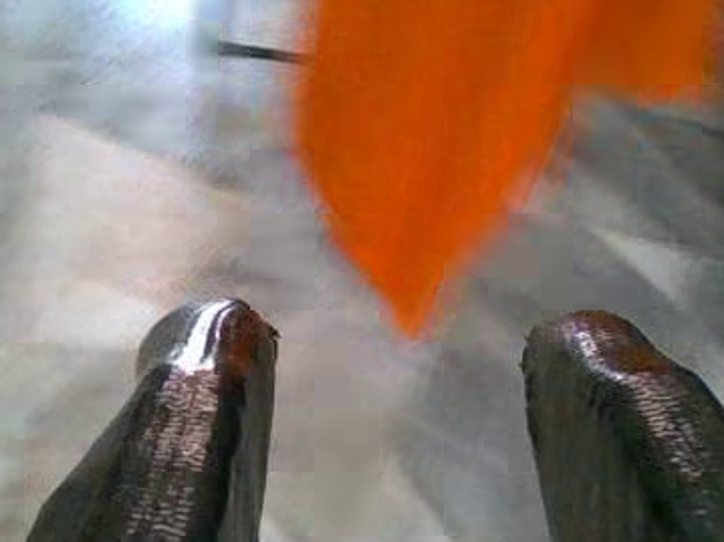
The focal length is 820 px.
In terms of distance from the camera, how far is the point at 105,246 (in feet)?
3.21

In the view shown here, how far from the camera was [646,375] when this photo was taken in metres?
0.08

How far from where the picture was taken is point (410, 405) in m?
0.92

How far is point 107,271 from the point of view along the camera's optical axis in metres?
0.96

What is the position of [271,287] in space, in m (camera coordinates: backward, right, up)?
(-0.986, -0.112, -0.021)

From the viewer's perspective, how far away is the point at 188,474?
0.06 m

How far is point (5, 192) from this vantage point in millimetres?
1002

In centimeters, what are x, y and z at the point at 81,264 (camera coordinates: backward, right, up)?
(-95.7, -33.7, 0.7)

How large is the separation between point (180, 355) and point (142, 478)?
0.055ft

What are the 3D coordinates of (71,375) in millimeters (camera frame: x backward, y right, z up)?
(-871, -320, -116)

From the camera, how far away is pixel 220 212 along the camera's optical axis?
104.5cm

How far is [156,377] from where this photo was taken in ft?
0.24

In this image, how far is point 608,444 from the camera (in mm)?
74
